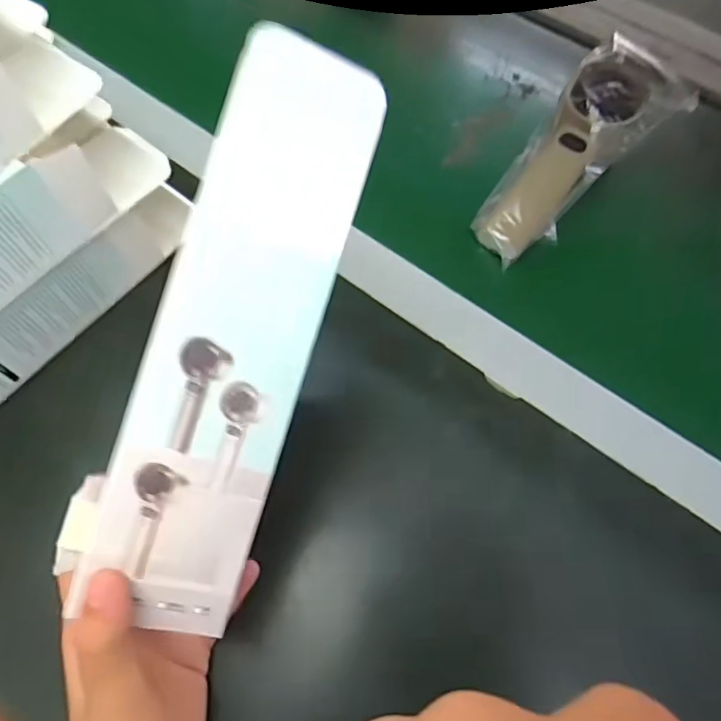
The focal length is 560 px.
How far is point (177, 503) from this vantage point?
0.21 m

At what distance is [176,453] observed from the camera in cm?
21.2

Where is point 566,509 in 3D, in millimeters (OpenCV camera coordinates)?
(118, 85, 317)

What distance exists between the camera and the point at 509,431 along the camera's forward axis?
0.34 meters

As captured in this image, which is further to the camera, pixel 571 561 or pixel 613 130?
pixel 613 130

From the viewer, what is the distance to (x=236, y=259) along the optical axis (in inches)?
8.35

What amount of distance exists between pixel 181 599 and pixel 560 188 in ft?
1.13

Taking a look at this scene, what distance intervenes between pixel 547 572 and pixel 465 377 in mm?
122

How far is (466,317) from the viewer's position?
0.37 metres

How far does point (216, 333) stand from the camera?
0.21 meters

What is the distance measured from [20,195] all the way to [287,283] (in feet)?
0.53

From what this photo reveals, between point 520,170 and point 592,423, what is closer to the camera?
point 592,423

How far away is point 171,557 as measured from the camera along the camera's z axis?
21.4 centimetres

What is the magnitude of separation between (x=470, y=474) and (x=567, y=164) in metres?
0.23

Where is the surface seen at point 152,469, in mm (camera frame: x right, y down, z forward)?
(-78, 41, 209)

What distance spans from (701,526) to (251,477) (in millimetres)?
251

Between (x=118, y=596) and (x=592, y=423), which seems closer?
(x=118, y=596)

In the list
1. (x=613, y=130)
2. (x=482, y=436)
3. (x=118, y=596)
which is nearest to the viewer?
(x=118, y=596)

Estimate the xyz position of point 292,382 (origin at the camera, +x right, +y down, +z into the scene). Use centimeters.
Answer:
(-2.7, 0.9, 22.3)

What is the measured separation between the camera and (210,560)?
0.22m

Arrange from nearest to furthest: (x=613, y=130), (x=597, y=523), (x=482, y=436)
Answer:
(x=597, y=523)
(x=482, y=436)
(x=613, y=130)

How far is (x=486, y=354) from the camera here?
0.36 metres

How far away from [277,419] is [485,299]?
2.776 feet
